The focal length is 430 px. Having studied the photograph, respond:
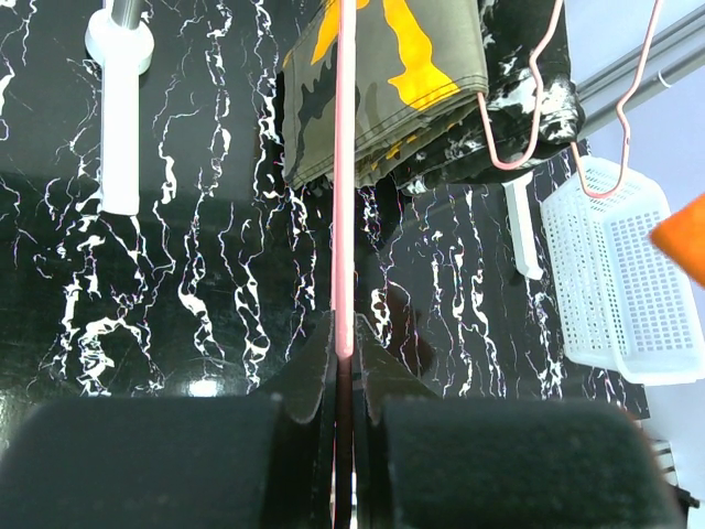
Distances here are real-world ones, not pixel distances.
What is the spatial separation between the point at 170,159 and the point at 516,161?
0.355 metres

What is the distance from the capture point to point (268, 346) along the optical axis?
0.443m

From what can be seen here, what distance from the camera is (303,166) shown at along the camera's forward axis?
1.502 feet

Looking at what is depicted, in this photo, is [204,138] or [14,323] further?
[204,138]

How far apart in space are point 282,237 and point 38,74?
27.4cm

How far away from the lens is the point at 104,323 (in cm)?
37.4

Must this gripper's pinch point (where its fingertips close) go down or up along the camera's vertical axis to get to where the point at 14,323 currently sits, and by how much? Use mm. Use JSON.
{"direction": "down", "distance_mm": 25}

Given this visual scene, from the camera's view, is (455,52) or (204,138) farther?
(204,138)

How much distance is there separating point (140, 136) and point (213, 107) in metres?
0.089

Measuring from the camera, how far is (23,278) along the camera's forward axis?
35.3 centimetres

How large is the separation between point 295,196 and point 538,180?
1.575ft

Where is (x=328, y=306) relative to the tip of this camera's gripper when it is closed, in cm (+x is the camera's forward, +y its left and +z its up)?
(34.2, 2.7, -2.4)

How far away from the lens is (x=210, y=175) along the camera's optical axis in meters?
0.458

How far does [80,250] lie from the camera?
1.244 ft

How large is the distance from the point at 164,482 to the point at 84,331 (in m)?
0.399

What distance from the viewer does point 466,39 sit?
33.3cm

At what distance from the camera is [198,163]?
1.491ft

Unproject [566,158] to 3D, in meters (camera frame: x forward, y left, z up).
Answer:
(0.837, -0.417, 0.217)

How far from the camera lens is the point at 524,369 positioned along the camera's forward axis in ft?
2.062

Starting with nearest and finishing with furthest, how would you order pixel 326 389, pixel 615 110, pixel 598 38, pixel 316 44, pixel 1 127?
pixel 326 389, pixel 1 127, pixel 316 44, pixel 615 110, pixel 598 38

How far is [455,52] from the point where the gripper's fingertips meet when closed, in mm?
276

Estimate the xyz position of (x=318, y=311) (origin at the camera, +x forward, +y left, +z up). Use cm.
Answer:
(48.3, 4.0, -4.8)

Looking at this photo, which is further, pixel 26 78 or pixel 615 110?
pixel 615 110

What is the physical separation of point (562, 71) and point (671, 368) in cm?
57.2

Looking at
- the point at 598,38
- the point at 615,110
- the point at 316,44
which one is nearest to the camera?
the point at 316,44

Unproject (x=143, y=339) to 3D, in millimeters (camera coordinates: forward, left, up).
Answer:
(387, 191, -65)

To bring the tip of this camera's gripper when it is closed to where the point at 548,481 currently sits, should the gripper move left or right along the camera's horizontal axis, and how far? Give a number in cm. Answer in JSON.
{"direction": "right", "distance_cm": 1.6}
